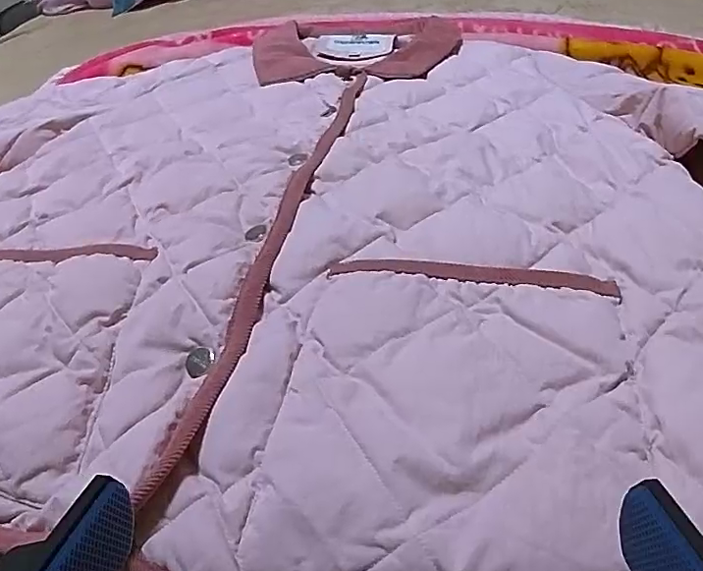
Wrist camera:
**Question:** What's the distance to the surface at (94, 273) from the camera position?
**Answer:** 0.310 m.

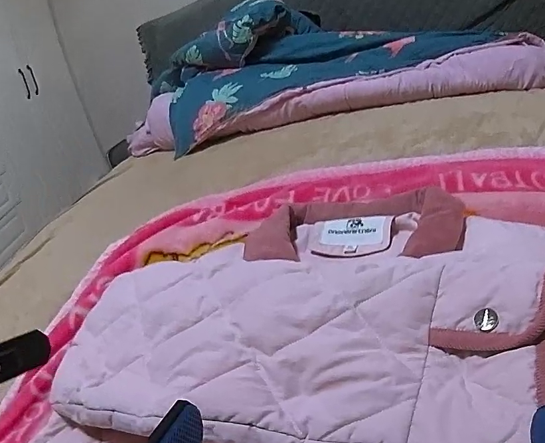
**Question:** What's the distance to the surface at (83, 190) from the camera position?
**Answer:** 2.489 m.

